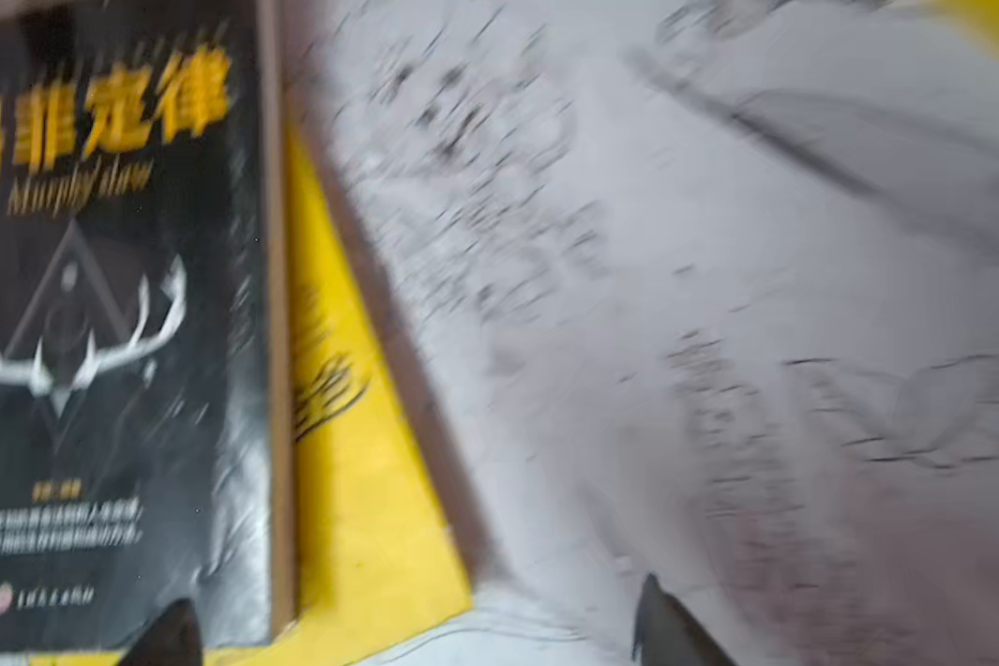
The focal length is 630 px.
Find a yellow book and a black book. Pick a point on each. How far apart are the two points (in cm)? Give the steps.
Yellow book: at (382, 577), depth ~ 19.1 cm
Black book: at (82, 451), depth ~ 19.7 cm
Difference across the image ~ 10.0 cm
Depth difference = 19.7 - 19.1 = 0.6 cm
Straight-line distance = sqrt(difference across the image**2 + depth difference**2) = sqrt(10.0**2 + 0.6**2) = 10.0 cm
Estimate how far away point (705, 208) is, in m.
0.219
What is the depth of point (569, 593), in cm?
19.8
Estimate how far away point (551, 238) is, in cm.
22.5
